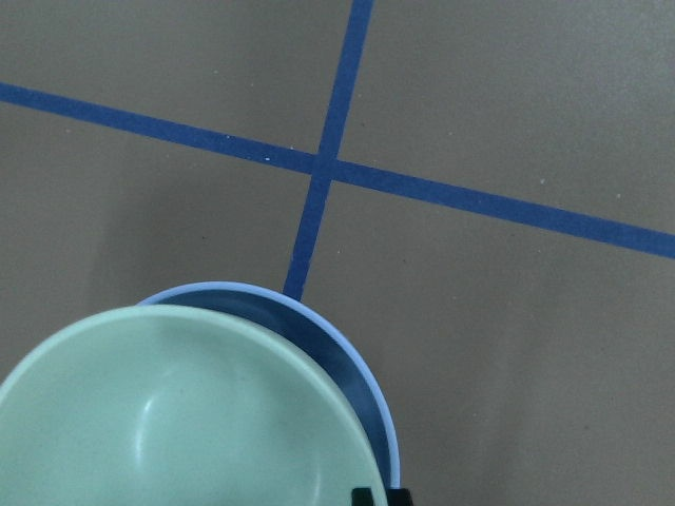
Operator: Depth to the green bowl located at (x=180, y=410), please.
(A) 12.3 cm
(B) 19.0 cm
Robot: (B)
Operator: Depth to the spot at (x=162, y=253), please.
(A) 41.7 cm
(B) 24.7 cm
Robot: (B)
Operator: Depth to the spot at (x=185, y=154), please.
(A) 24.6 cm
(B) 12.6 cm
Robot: (A)
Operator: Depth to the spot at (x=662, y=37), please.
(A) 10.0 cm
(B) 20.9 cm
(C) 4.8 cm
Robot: (B)
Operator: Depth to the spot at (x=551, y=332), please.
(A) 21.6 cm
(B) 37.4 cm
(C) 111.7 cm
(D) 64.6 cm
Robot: (A)
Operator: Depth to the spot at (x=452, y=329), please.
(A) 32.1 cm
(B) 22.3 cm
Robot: (B)
